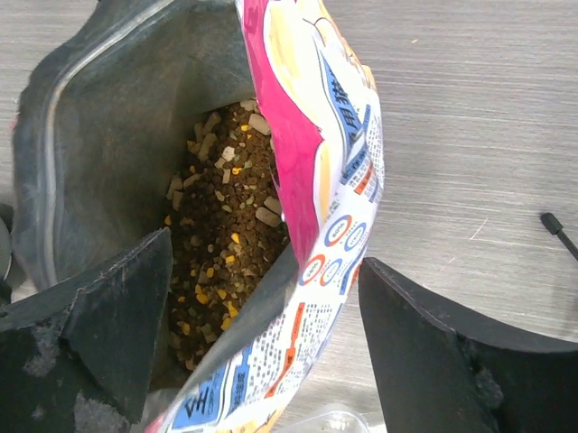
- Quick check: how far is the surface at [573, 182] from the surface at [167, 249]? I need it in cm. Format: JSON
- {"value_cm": 43.0}
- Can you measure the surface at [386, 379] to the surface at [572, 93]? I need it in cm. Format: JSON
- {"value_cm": 43.5}
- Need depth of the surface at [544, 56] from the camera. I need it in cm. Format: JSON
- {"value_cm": 42.0}
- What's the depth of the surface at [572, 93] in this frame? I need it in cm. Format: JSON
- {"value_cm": 41.6}
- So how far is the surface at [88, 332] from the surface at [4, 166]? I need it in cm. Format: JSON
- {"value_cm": 53.0}
